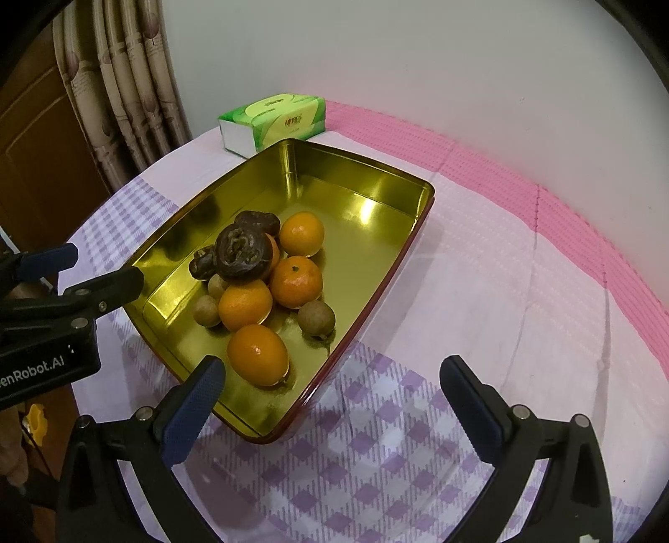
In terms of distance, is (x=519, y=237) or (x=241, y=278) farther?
(x=519, y=237)

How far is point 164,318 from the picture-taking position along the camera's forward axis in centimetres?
18.7

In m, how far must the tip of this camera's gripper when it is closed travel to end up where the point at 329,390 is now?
0.05

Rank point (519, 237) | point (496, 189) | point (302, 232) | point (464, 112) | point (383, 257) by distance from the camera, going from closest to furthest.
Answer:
point (302, 232) < point (383, 257) < point (519, 237) < point (496, 189) < point (464, 112)

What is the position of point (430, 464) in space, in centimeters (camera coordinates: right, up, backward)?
(6.4, -11.9, -13.0)

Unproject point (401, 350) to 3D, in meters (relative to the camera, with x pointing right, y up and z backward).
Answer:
(0.049, -0.048, -0.178)

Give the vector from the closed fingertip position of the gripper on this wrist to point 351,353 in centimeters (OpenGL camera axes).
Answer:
(1.2, -1.3, -4.8)

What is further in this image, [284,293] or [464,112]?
[464,112]

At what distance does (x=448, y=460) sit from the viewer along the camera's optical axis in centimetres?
13.1

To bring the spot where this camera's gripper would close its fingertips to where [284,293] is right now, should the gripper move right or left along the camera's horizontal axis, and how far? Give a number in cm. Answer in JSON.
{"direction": "left", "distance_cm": 3.5}

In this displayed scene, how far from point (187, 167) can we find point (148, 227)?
0.13 m

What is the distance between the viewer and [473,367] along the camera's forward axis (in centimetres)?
16.8

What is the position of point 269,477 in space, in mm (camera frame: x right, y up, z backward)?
(-41, -124, -127)

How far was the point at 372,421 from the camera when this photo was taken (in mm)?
149

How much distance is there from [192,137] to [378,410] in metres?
1.25

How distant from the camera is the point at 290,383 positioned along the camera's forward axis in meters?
0.17

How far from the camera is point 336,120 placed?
39.4 cm

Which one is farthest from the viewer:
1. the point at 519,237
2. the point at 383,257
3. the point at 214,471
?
the point at 519,237

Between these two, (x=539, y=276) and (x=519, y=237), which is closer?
(x=539, y=276)

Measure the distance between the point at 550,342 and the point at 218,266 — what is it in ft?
0.94

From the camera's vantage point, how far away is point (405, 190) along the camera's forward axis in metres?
0.23

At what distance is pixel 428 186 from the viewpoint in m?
0.21

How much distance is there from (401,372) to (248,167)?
0.770 feet

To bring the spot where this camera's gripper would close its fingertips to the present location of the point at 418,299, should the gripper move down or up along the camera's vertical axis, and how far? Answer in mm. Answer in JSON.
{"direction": "up", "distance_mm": 23}

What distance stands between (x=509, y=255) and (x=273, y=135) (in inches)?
12.71

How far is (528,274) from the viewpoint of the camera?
0.709 feet

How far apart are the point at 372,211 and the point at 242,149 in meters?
0.21
